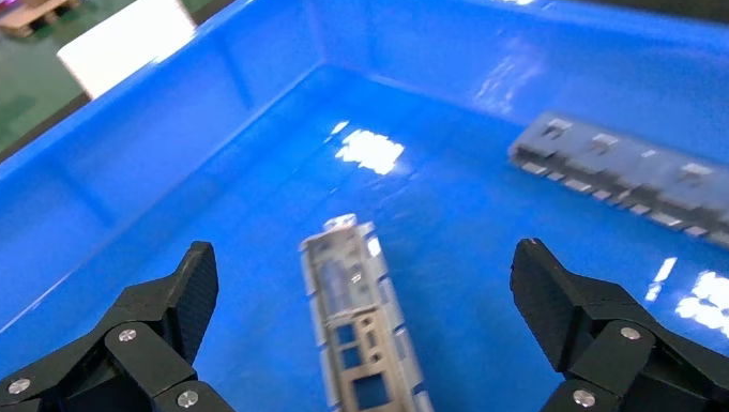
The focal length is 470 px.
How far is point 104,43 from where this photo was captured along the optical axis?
0.366 m

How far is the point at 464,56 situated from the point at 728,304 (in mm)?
172

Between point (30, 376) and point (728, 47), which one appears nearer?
point (30, 376)

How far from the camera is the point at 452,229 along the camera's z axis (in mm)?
245

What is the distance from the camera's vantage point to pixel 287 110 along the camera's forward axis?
33.3 centimetres

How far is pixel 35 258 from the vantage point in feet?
0.810

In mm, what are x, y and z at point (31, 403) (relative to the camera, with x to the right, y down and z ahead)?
(-62, 37, 81)

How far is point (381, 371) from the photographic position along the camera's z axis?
193 millimetres

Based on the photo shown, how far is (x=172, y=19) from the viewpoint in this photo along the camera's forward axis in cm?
39.2

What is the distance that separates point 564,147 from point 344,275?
130 millimetres

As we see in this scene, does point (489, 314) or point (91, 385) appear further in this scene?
point (489, 314)

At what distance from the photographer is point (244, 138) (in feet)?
1.060

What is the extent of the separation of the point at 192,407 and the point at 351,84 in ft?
0.939

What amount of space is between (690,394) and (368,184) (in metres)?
0.196

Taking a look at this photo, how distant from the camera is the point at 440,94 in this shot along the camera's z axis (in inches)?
12.01

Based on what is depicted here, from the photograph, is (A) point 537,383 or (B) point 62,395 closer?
(B) point 62,395

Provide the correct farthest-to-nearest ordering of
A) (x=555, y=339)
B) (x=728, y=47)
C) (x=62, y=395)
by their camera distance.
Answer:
(x=728, y=47) > (x=555, y=339) > (x=62, y=395)

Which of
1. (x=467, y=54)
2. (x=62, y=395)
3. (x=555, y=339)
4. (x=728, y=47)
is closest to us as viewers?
(x=62, y=395)

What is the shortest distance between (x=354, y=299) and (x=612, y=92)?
0.509ft

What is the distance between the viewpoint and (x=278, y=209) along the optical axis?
27.4 centimetres

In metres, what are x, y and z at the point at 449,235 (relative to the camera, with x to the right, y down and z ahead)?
(0.043, 0.016, 0.243)

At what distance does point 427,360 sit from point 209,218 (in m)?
0.156

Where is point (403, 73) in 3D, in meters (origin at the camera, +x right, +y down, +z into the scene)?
(0.025, -0.087, 0.313)
